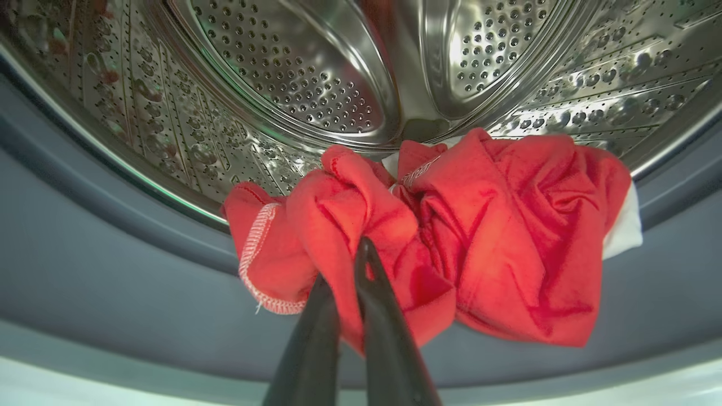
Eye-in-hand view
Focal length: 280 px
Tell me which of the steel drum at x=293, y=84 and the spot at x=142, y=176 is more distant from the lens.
the steel drum at x=293, y=84
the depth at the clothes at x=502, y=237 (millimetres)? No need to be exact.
approximately 114 mm
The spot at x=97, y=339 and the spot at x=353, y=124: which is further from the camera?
the spot at x=353, y=124
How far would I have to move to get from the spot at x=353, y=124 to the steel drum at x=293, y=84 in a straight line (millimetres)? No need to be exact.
approximately 97 mm
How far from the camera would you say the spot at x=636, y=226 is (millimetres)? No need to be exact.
approximately 117 mm
